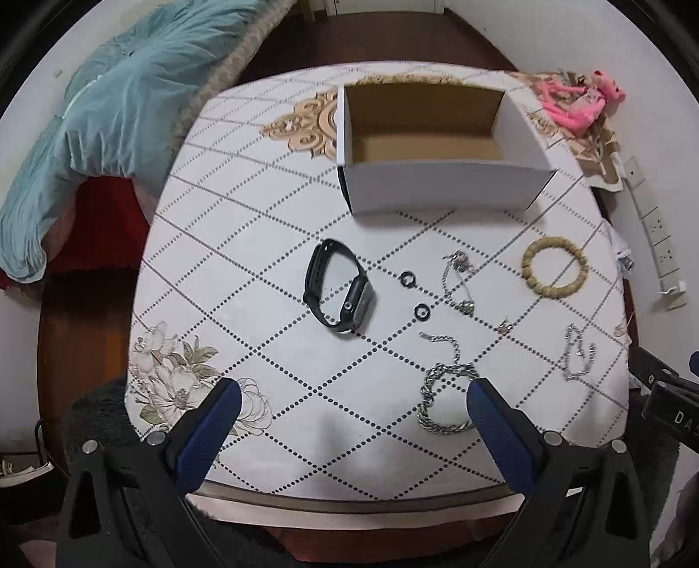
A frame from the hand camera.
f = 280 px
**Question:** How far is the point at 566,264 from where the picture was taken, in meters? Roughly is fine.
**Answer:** 0.21 m

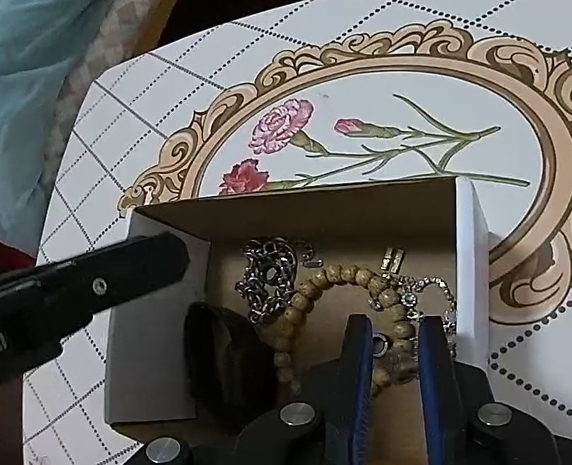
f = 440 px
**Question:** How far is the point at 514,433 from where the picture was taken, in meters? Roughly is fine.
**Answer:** 0.06 m

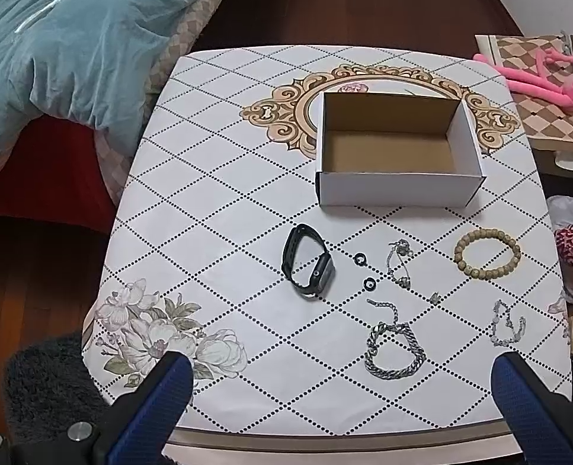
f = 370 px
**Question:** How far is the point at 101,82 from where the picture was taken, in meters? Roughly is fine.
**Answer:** 0.44 m

